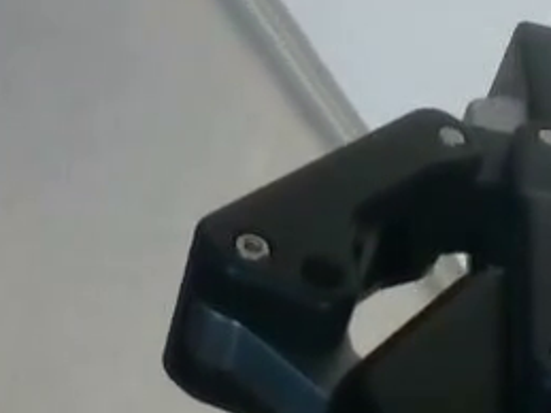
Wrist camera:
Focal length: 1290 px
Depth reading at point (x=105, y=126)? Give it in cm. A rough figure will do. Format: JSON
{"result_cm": 52}
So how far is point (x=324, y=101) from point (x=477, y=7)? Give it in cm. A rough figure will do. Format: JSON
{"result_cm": 7}
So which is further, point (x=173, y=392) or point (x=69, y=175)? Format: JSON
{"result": "point (x=173, y=392)"}
